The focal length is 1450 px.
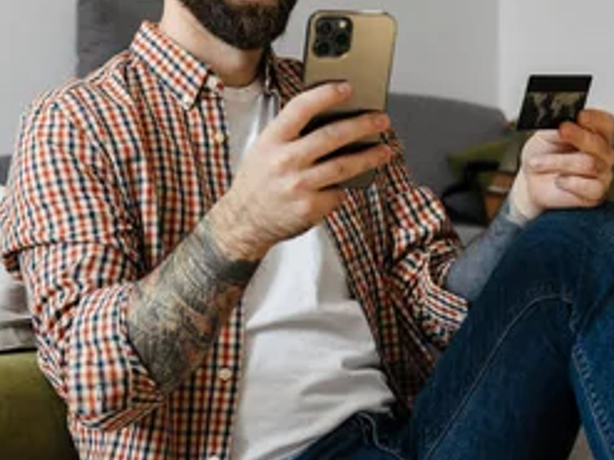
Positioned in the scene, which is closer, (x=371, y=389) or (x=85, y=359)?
(x=85, y=359)

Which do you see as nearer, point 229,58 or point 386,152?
point 386,152

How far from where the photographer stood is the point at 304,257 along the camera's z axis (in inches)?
57.0

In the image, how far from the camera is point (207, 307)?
1.18m

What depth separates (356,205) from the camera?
1547 millimetres

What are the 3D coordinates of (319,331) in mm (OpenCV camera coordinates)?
(12, 101, 1438)

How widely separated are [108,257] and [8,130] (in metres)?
2.46

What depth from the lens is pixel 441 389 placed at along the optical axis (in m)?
1.40

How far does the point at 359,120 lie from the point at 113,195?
0.29m

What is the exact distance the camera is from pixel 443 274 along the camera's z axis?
5.19ft

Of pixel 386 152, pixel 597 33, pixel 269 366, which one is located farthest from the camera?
pixel 597 33

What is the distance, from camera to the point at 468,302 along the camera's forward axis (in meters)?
1.54

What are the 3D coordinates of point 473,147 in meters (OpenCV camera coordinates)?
(0.49, -0.24, 4.24)

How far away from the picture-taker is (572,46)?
16.3 feet

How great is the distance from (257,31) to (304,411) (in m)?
0.37

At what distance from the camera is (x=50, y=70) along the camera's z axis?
12.3 ft

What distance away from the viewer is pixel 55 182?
133 cm

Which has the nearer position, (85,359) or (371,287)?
(85,359)

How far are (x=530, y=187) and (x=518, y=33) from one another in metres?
3.82

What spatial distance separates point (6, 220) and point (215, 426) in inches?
10.9

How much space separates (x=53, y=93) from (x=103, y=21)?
228cm

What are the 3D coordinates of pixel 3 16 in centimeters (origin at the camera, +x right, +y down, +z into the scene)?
(-75, -53, 363)

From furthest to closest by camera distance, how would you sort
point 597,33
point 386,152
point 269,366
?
point 597,33 → point 269,366 → point 386,152
